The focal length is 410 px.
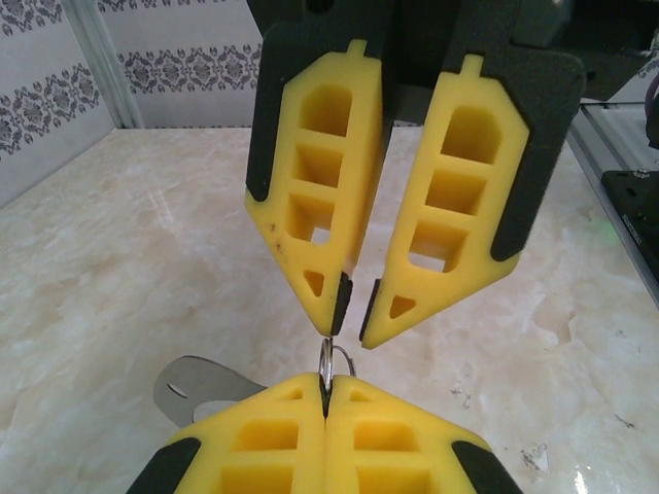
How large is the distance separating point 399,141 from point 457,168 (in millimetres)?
495

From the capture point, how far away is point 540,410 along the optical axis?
0.24m

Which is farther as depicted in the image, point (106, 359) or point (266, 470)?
point (106, 359)

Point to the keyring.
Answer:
(326, 358)

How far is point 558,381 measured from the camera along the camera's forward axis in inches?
10.17

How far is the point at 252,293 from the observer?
0.35 m

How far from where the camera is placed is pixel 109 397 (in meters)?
0.28

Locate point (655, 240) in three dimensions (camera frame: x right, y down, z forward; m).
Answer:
(0.280, -0.009, 0.336)

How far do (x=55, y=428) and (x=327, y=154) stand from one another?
0.29 metres

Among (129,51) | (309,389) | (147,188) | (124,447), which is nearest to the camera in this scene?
(309,389)

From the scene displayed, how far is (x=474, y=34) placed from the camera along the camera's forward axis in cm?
7.6

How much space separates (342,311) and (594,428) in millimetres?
226

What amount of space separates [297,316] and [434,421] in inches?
10.20

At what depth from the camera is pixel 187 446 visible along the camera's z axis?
0.205 ft

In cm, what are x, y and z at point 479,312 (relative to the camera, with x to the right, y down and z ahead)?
(12.0, 4.7, 30.9)

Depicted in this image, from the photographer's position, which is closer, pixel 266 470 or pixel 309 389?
pixel 266 470

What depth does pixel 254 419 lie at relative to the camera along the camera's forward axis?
0.07 m

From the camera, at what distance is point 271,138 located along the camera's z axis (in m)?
0.09
